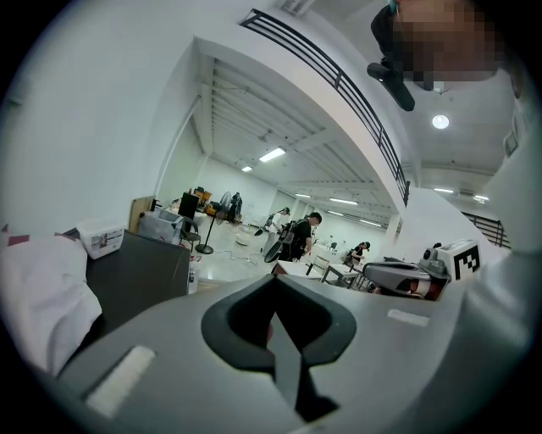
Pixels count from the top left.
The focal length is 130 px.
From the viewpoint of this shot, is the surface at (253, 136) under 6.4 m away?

Yes

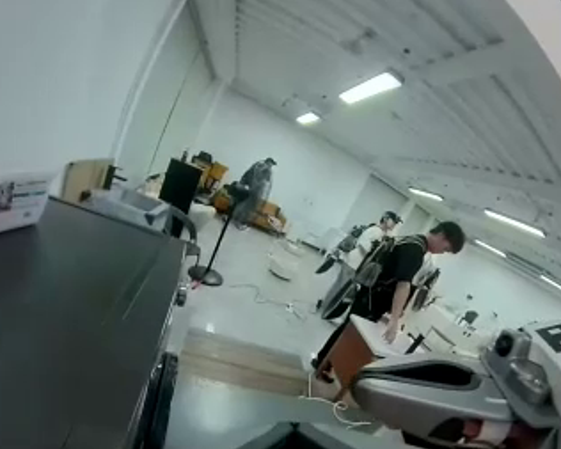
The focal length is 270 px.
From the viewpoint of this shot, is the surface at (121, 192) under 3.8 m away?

Yes

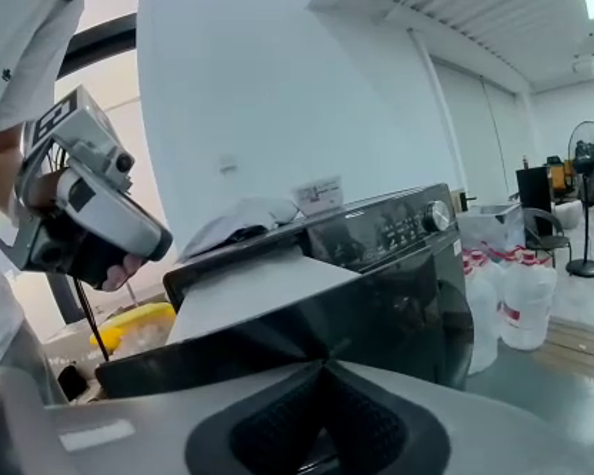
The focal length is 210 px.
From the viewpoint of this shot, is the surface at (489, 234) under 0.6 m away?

No

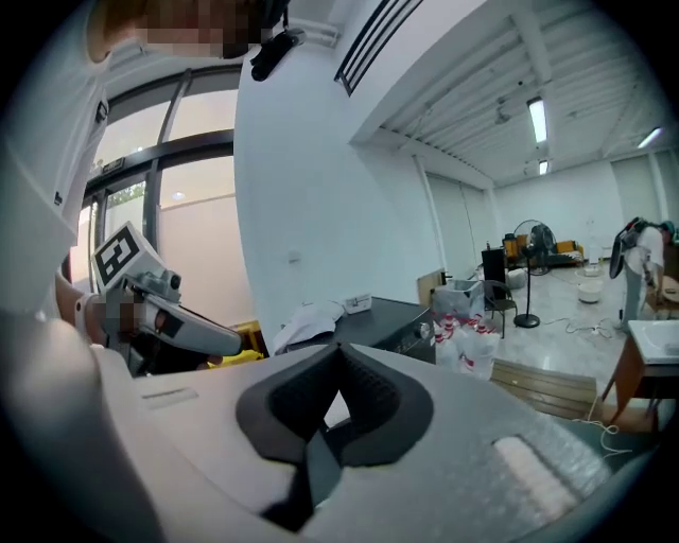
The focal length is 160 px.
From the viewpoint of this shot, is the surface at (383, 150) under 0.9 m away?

No

